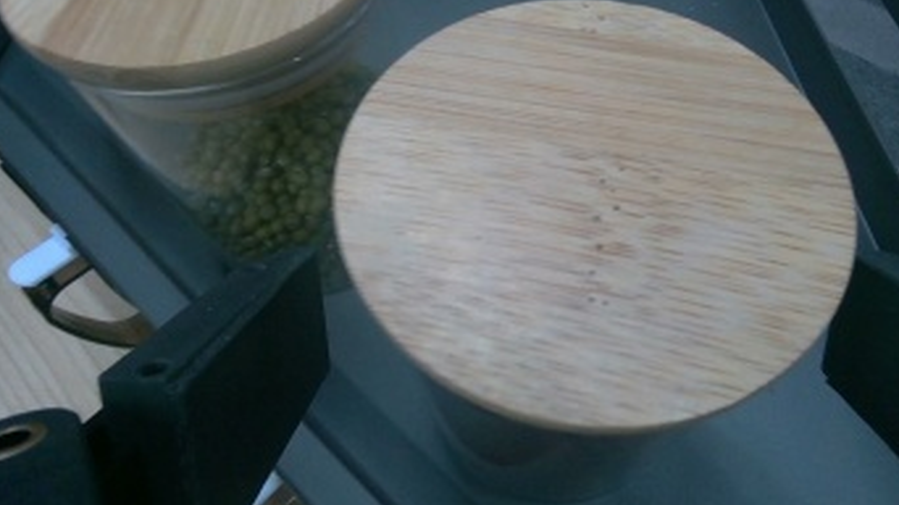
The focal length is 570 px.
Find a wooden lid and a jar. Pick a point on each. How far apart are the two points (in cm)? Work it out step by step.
Wooden lid: pixel (598, 203), depth ≈ 7.0 cm
Jar: pixel (190, 14), depth ≈ 9.0 cm
Offset in the image plane ≈ 6.9 cm
Depth offset = 9.0 - 7.0 = 2.0 cm
Distance = √(offset in the image plane² + depth offset²) = √(6.9² + 2.0²) = 7.2 cm
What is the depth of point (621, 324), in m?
0.061
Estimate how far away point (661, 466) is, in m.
0.130
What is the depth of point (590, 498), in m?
0.123
